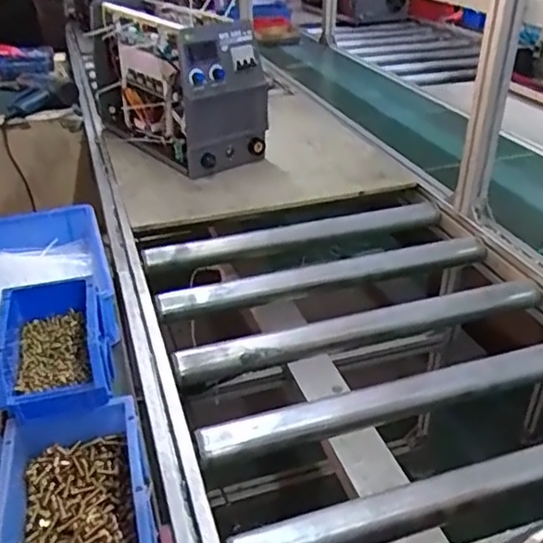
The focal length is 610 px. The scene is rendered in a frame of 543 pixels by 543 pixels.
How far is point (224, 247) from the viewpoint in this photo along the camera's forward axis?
3.669 ft

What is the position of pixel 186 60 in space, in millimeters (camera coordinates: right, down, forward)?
(-172, -428, 1228)

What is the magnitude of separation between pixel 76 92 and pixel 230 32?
60.0cm

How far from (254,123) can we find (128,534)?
96.5 centimetres

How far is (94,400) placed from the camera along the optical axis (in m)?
0.583

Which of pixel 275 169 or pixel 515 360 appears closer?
pixel 515 360

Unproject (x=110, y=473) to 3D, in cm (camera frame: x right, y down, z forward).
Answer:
(-15.6, 19.6, 58.5)

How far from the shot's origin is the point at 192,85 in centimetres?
119.5

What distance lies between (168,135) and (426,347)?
753 mm

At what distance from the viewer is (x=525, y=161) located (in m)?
1.215

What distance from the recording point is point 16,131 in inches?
61.17

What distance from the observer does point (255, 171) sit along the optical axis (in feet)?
4.449

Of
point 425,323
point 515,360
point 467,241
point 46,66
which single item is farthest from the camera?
point 46,66

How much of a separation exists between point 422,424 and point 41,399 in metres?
1.101

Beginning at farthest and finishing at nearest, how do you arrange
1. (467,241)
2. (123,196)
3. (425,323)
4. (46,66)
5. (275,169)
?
(46,66)
(275,169)
(123,196)
(467,241)
(425,323)

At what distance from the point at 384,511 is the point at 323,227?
25.49 inches

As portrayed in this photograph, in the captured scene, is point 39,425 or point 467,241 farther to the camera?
point 467,241

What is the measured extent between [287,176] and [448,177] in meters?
0.359

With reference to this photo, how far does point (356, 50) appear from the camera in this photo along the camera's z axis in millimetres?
2445

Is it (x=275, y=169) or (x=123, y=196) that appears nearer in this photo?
(x=123, y=196)

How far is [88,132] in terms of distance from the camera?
1605 mm

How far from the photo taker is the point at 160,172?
1.263 meters

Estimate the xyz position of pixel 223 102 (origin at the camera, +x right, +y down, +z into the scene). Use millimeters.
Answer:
(-98, -347, 1239)
